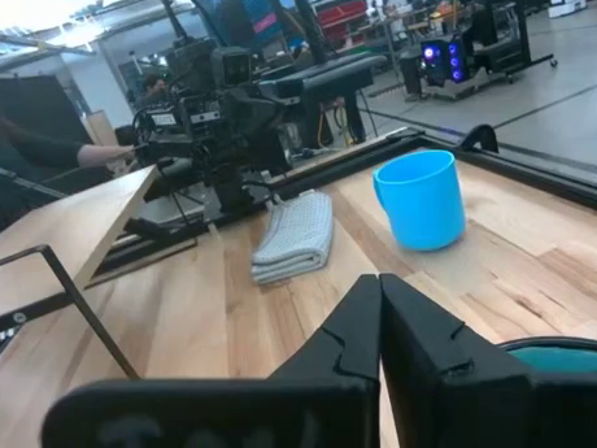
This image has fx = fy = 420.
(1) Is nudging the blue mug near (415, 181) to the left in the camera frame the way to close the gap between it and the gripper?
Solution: yes
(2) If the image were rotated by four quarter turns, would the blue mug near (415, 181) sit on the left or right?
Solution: right
